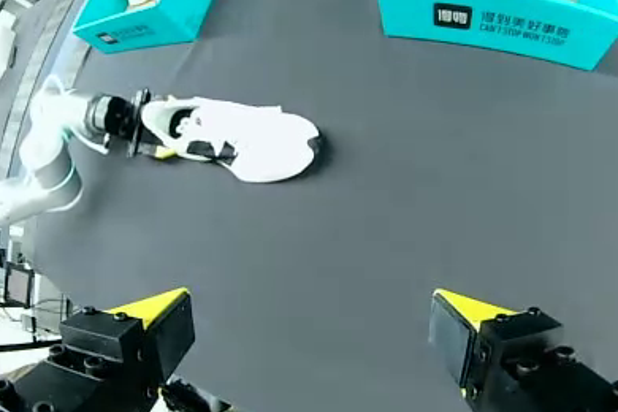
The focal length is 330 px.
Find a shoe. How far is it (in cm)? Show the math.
Position in the image: (265, 144)
Opposite edges: (226, 166), (233, 103)
Size in the image = sqrt((233 - 226)**2 + (166 - 103)**2) = 63 px
True size ~ 9.6 cm
Depth = focal length * true size / size in the image = 330 * 9.6 / 63 = 50.3 cm
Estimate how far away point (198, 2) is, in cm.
62.3
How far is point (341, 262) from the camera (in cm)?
45.6
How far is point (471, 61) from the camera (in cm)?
45.7
